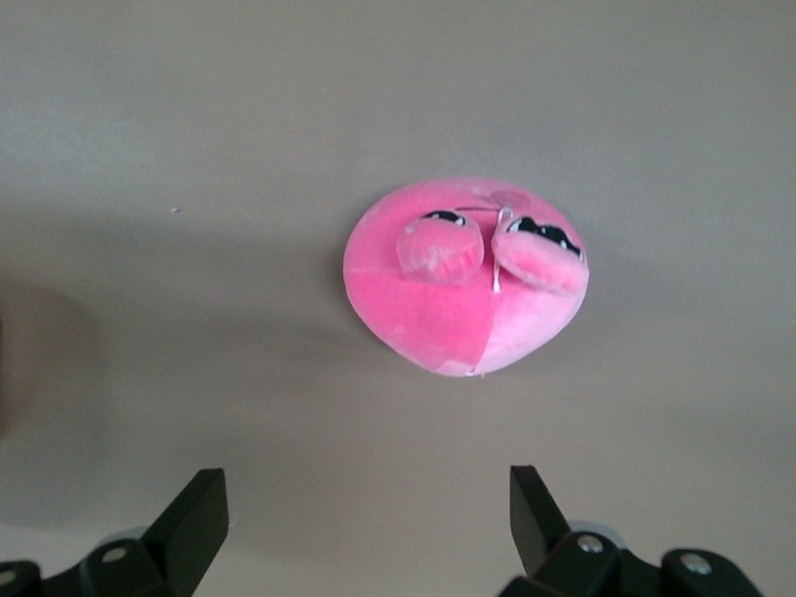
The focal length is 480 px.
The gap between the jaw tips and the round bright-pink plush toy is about 13.4 centimeters.
